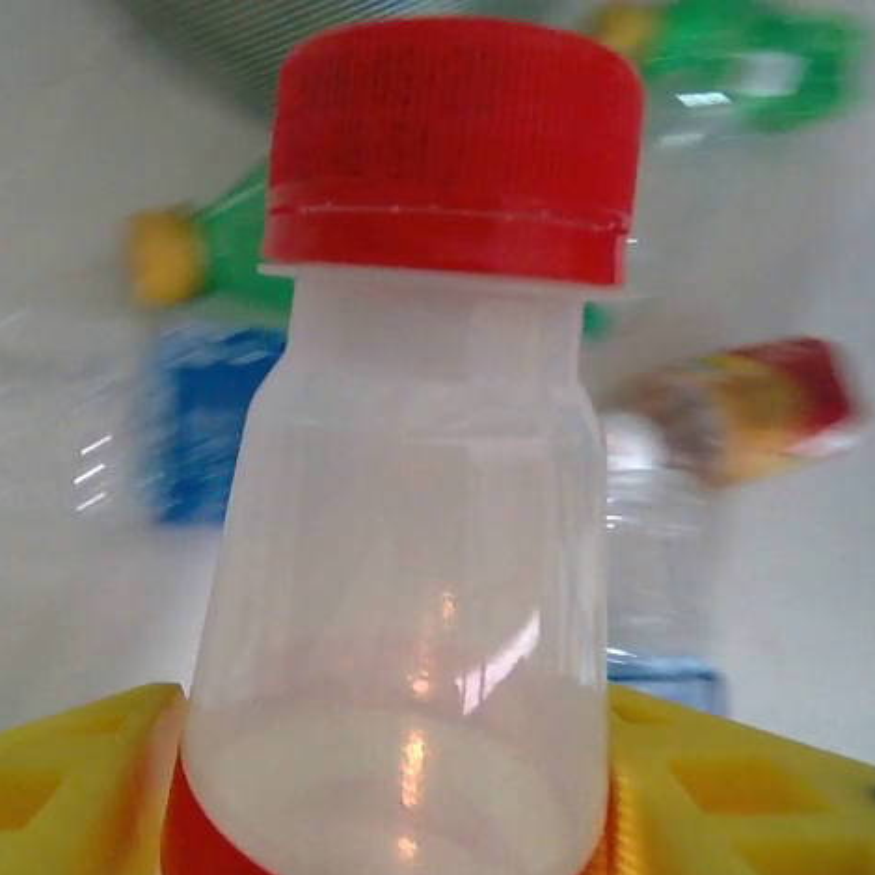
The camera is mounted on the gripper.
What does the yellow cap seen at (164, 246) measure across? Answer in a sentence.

The yellow cap seen at (164, 246) is roughly 0.023 metres across.

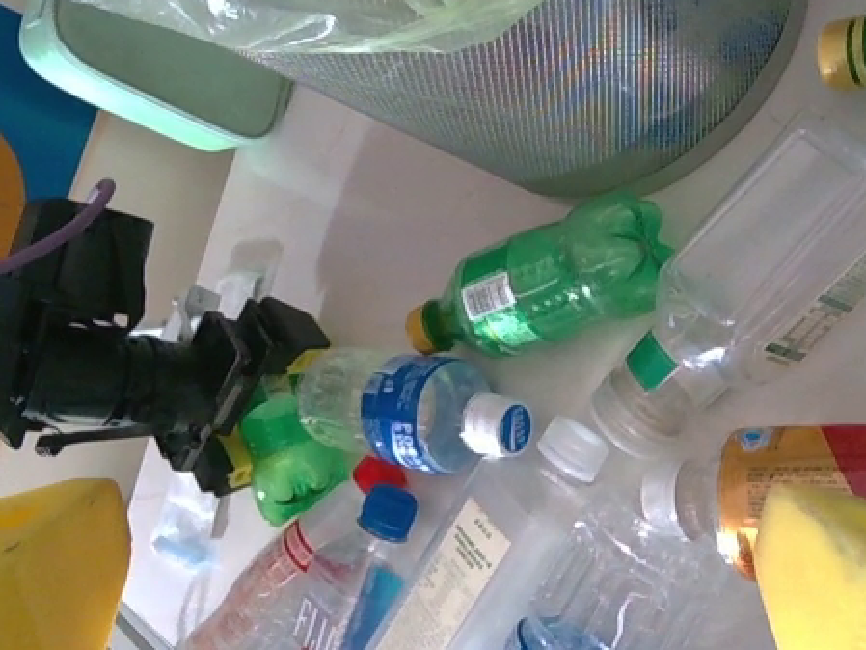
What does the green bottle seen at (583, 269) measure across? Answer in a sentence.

The green bottle seen at (583, 269) is roughly 0.058 metres across.

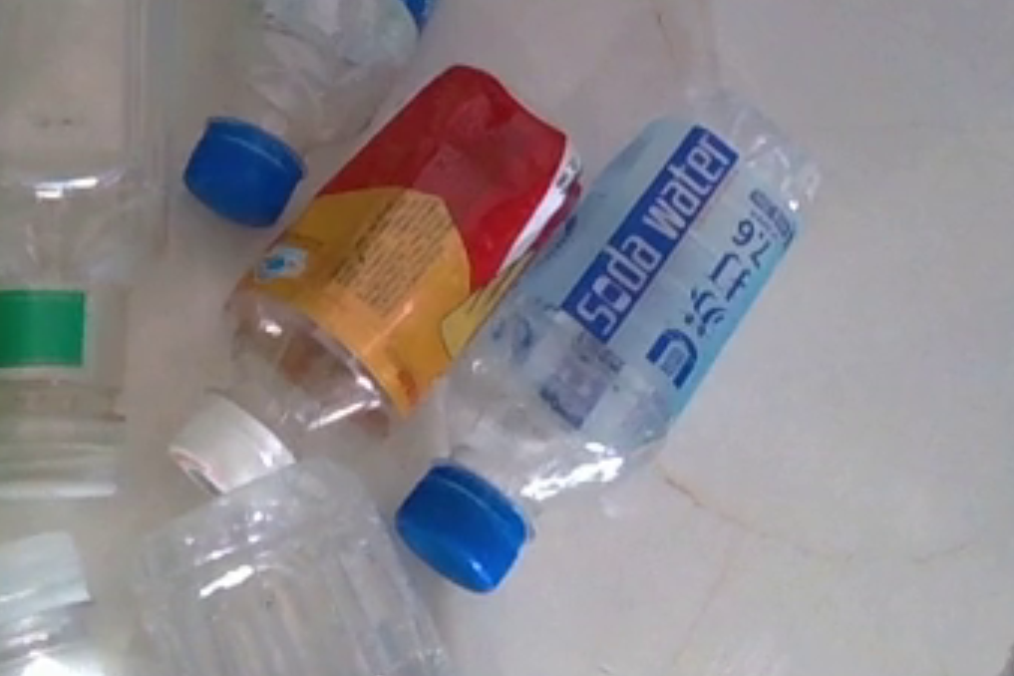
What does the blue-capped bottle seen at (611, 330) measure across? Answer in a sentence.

The blue-capped bottle seen at (611, 330) is roughly 0.054 metres across.

